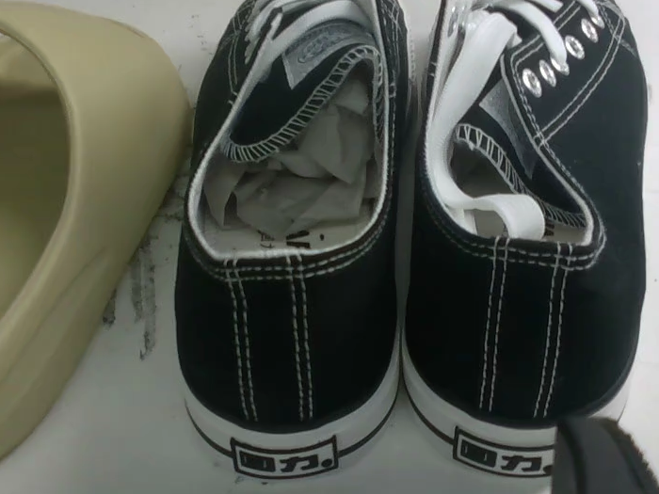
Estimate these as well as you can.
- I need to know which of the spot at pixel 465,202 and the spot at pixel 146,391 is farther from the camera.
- the spot at pixel 146,391
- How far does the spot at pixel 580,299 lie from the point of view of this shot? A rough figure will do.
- about 21 centimeters
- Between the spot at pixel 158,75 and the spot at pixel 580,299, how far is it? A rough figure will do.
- about 23 centimeters
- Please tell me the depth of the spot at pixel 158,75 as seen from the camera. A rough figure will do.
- about 37 centimeters
